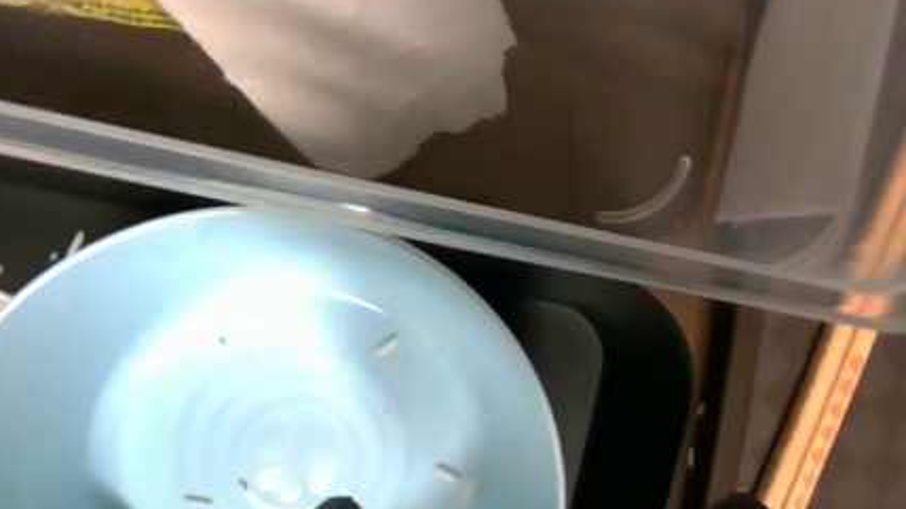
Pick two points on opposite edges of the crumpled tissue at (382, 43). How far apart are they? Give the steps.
True size ≈ 7.3 cm
Edges: (197, 43), (514, 43)
Size in the image = 514 − 197 = 317 px
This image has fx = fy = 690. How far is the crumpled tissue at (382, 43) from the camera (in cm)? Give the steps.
Distance = focal length × true size ÷ size in the image = 690 × 7.3 ÷ 317 = 15.9 cm
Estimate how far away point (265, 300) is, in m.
0.164
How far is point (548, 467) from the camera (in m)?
0.158
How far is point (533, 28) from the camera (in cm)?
18.3
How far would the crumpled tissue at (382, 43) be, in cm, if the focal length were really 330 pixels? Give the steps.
Distance = focal length × true size ÷ size in the image = 330 × 7.3 ÷ 317 = 7.6 cm
